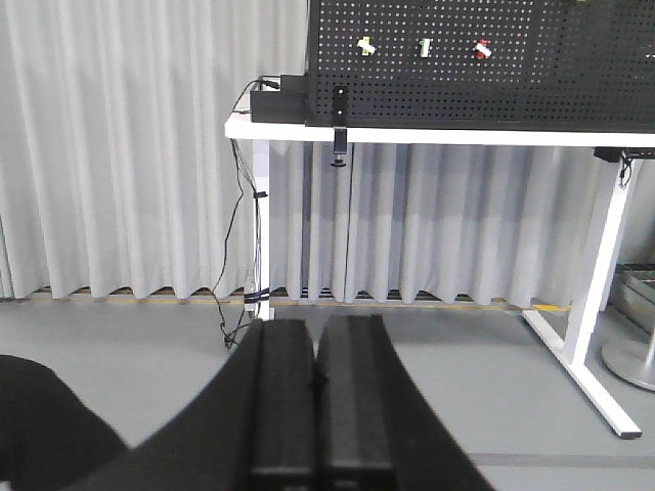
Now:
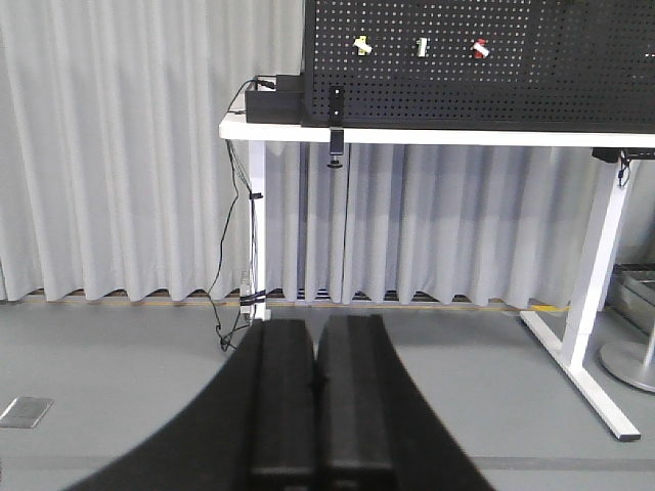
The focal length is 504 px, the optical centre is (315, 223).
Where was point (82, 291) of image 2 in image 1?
[88, 288]
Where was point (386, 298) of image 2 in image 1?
[389, 297]
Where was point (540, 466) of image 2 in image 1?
[542, 463]
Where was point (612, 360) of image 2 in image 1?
[614, 359]
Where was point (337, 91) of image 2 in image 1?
[341, 91]
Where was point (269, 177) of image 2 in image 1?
[273, 176]
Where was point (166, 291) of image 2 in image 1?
[171, 288]
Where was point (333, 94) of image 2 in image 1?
[336, 94]
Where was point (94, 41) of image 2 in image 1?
[101, 41]
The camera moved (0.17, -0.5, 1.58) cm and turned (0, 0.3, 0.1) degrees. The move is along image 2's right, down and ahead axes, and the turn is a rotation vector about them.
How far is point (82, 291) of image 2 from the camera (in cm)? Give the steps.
Match in image 1: (88, 288)
Lens distortion: small
Without the rotation = (88, 288) rotated by (0, -0.3, -0.1) degrees = (85, 289)
Parallax in x = 85 − 82 = 3 px, too small to triangulate
Estimated depth ≈ 209.2 cm
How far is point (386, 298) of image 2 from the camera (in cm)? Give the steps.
Match in image 1: (389, 297)
Lens distortion: small
Without the rotation = (389, 297) rotated by (0, -0.3, -0.1) degrees = (386, 297)
Parallax in y = 297 − 298 = -1 px, too small to triangulate
Estimated depth ≈ 212.1 cm
